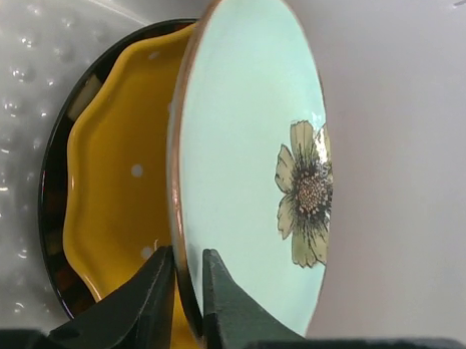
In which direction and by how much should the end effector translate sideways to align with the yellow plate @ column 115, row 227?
Left 1.6 inches.
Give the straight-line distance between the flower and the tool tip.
Approx. 4.6 inches.
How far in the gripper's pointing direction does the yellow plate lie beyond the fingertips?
Approx. 1.5 inches.
